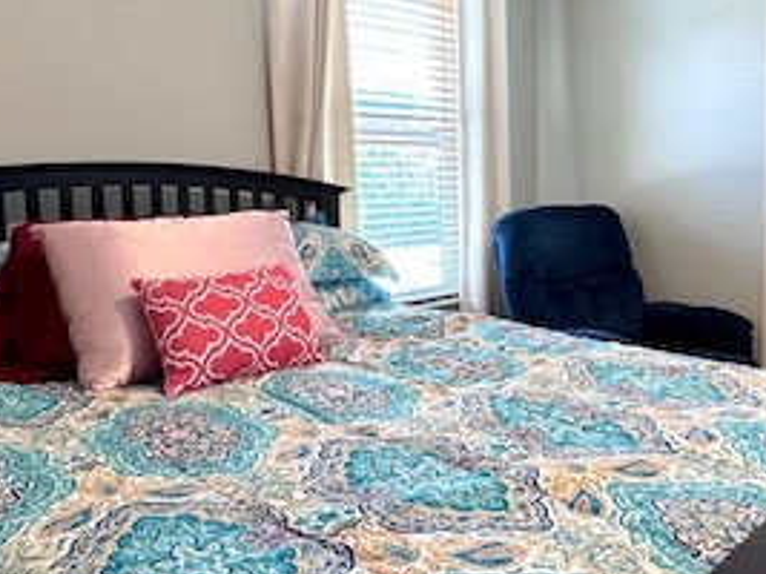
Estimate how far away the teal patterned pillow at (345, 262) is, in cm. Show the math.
Edges: (303, 268), (394, 268)
True size: about 28.3 cm
Size in pixels = 394 - 303 = 91 px
Focal length: about 750 px
Distance = focal length * true size / size in pixels = 750 * 28.3 / 91 = 233.2 cm
